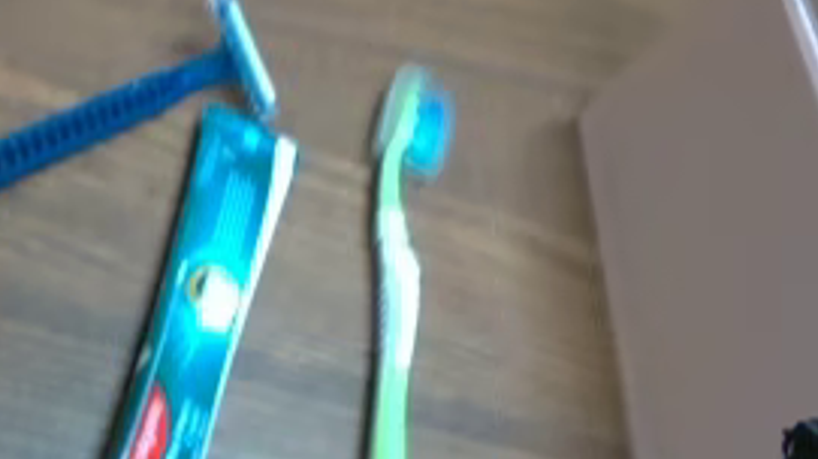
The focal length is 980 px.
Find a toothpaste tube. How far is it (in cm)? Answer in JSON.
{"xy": [242, 164], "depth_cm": 28.9}
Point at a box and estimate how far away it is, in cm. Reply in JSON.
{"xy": [731, 224], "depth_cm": 28.0}
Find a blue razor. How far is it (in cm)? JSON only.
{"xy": [73, 131], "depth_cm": 27.8}
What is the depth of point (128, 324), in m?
0.256
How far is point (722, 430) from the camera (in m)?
0.258
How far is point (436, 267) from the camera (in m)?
0.306
